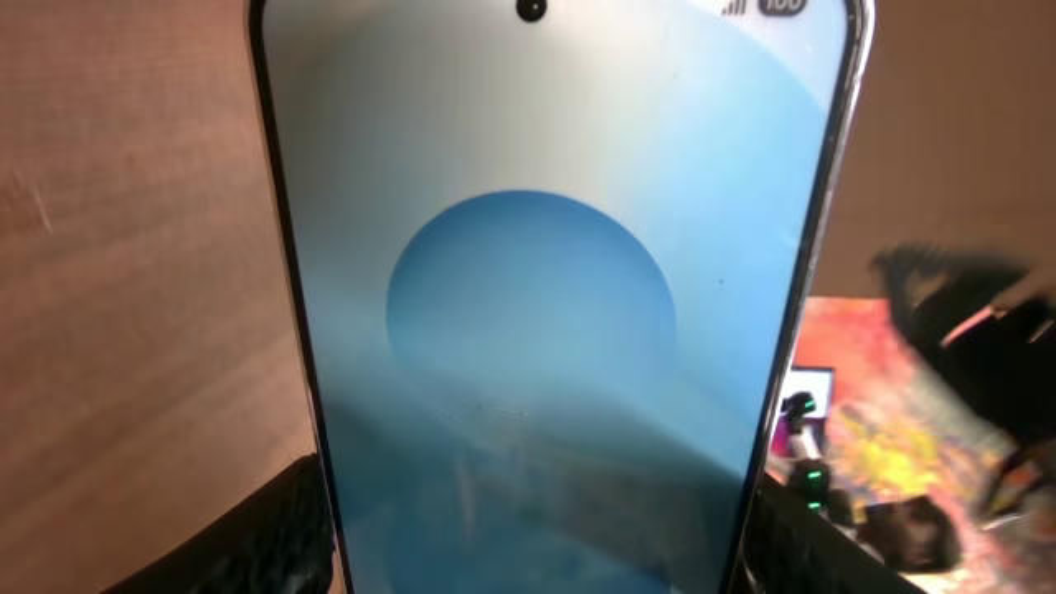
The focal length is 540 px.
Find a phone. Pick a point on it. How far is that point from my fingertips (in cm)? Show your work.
Where the fingertips would meet: at (523, 488), depth ≈ 9.5 cm
Phone: at (555, 159), depth ≈ 6.2 cm
Ahead = object depth - fingertip depth = 6.2 - 9.5 = -3.3 cm
Right of the fingertips ≈ 0.4 cm
Down from the fingertips ≈ -5.0 cm
Distance = √(ahead² + right² + down²) = √((-3.3)² + 0.4² + (-5.0)²) = 6.0 cm
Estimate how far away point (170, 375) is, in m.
0.196
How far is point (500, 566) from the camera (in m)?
0.086
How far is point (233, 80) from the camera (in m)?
0.209
